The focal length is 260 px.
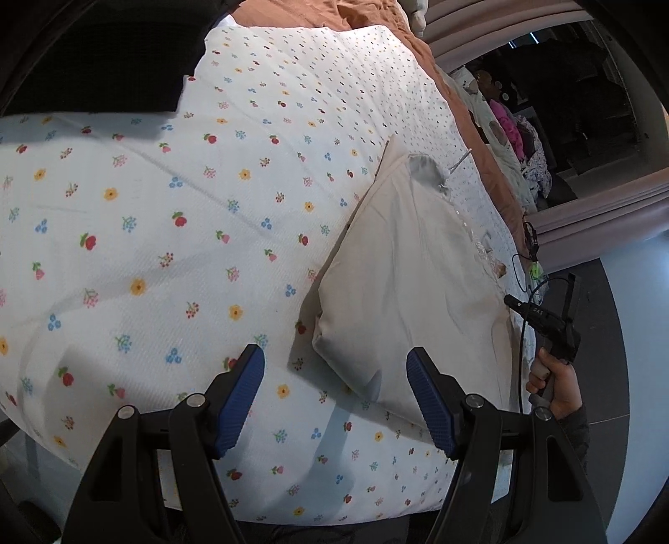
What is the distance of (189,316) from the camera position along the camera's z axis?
0.322 feet

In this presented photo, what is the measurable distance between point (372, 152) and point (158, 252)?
0.728 ft

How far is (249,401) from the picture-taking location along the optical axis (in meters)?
0.090

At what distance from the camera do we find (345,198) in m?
0.190

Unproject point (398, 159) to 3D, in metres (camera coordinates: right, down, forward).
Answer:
(0.073, -0.135, 0.254)

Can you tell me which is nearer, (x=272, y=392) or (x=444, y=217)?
(x=272, y=392)

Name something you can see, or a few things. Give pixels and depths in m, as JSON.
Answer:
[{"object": "jacket", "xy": [401, 284], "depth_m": 0.191}]

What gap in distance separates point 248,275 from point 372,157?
18.5cm

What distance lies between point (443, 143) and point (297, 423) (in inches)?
25.39

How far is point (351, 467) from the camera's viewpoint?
13.4 centimetres

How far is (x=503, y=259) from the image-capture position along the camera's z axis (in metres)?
0.618

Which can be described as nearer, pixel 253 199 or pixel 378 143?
pixel 253 199

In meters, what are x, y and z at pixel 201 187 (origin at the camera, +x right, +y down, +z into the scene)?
(-0.066, -0.048, 0.113)

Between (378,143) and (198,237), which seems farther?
(378,143)

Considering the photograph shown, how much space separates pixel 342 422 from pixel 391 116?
16.54 inches

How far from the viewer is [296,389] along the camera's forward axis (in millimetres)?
126

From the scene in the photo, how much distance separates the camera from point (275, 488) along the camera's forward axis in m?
0.099

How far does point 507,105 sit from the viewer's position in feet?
4.310
